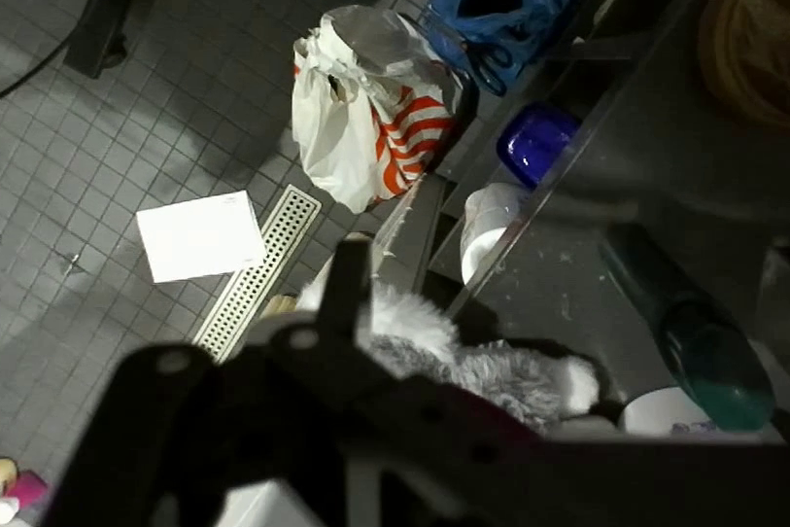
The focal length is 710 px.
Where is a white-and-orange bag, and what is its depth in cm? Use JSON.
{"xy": [373, 120], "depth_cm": 109.9}
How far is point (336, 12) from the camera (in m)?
0.962
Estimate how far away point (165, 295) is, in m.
1.305
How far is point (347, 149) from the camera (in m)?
1.164
